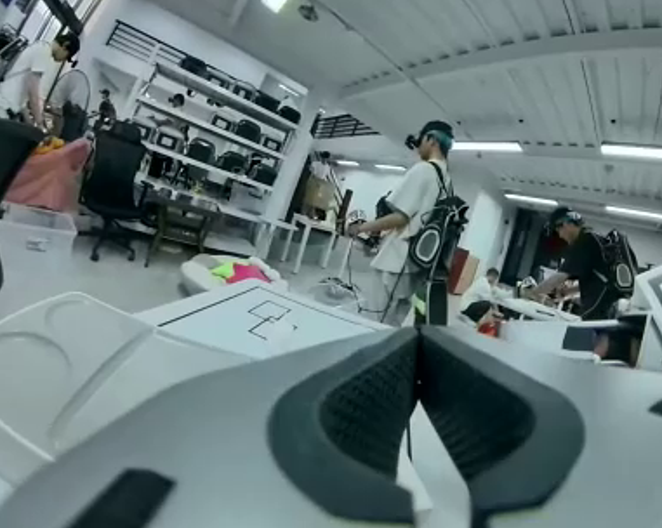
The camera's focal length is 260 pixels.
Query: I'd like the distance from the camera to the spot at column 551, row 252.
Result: Its depth is about 3.93 metres.
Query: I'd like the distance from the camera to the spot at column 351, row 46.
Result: Its depth is about 2.35 metres.
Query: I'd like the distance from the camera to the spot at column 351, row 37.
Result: Its depth is about 1.95 metres.
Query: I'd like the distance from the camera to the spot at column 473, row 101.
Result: Its depth is about 2.50 metres.
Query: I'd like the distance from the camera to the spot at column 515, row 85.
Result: Its depth is about 1.82 metres.
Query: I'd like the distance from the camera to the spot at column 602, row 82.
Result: Its depth is about 1.10 metres.
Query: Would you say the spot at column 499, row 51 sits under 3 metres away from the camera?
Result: yes
